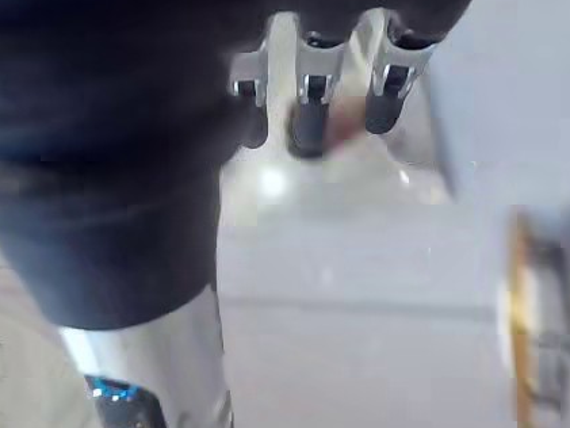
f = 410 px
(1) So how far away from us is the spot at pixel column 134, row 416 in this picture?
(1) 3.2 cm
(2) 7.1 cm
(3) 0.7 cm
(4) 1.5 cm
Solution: (2)
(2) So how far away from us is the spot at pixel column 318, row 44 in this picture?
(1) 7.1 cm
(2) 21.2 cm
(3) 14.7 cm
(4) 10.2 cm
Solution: (3)
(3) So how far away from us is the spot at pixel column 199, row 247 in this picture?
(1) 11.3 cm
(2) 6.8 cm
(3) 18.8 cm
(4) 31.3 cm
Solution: (2)
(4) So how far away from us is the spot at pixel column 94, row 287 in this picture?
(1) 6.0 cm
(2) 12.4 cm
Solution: (1)
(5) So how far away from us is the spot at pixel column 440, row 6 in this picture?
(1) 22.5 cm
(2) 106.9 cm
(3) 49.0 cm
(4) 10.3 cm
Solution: (4)
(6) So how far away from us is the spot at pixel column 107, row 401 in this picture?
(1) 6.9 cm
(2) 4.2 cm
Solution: (1)
